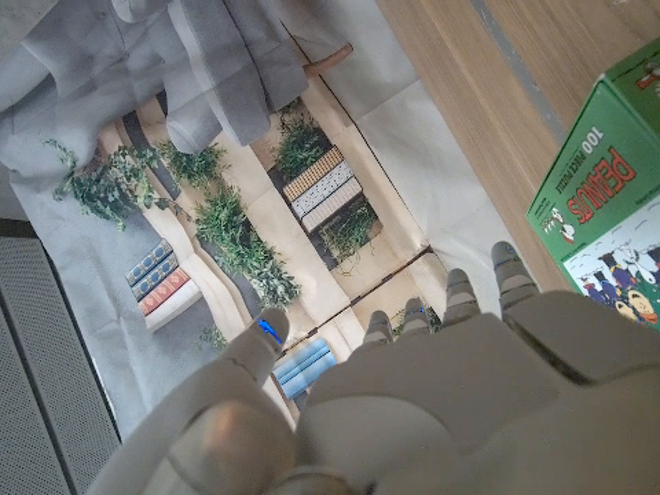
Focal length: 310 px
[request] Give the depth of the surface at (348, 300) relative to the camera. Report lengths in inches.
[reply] It's 22.7 in away.
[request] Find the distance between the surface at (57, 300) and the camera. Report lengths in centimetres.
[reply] Around 133.1 cm.
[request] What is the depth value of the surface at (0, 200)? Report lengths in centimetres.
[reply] About 129.2 cm.
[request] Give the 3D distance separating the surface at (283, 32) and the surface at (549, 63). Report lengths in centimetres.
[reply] It's about 57.2 cm.
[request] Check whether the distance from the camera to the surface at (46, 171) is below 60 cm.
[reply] nope
